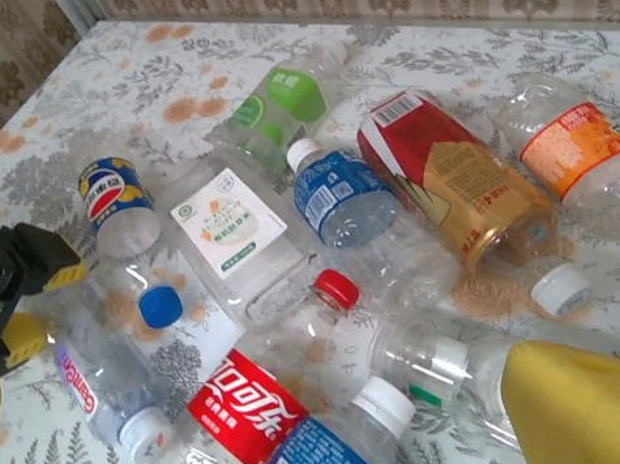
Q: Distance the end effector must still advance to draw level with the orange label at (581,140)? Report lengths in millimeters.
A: 232
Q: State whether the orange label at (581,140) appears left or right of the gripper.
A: right
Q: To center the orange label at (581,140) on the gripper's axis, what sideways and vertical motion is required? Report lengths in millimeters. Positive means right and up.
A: [217, -45]
